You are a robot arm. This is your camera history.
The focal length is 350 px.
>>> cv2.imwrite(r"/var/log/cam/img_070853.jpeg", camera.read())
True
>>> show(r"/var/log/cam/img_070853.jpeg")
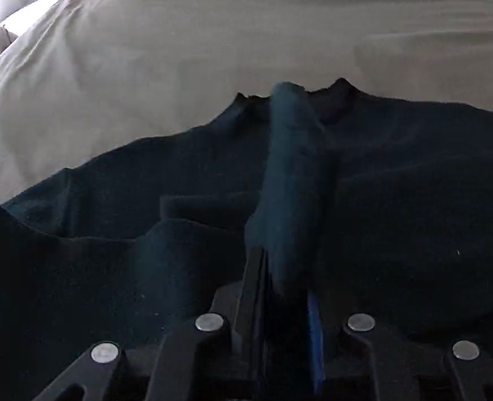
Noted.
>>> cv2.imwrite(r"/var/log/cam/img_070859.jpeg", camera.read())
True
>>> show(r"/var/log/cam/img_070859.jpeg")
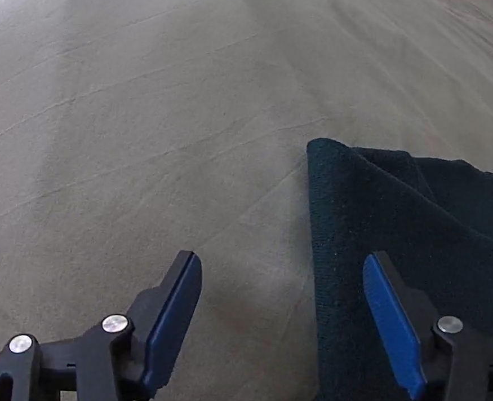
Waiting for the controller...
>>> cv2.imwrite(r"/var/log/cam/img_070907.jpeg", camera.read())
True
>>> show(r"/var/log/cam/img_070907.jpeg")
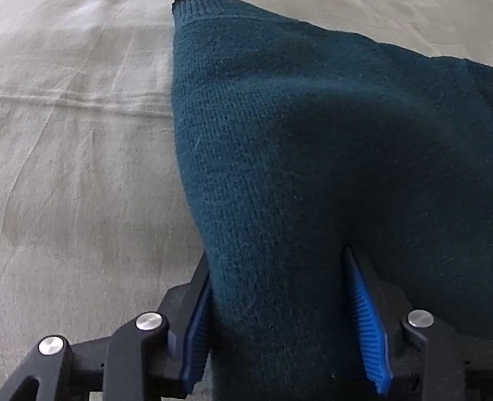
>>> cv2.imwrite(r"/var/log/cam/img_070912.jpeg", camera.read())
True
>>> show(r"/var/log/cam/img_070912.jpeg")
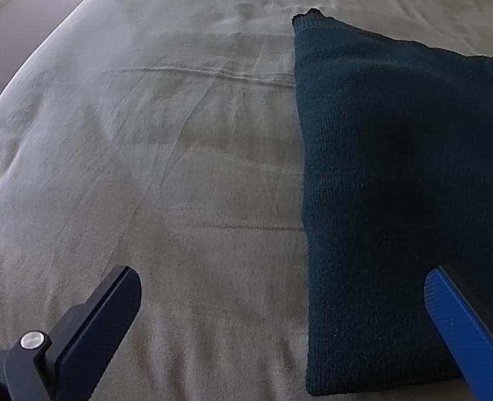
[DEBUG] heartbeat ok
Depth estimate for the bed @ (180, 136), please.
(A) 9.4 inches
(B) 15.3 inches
A
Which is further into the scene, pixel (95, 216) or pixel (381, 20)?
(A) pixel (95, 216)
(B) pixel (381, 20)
B
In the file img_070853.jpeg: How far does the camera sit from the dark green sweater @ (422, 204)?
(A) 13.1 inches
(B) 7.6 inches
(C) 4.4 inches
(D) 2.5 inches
B
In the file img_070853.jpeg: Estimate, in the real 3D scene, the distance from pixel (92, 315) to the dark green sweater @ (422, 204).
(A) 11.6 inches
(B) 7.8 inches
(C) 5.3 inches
B
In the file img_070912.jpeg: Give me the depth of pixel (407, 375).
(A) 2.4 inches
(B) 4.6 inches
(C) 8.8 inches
B
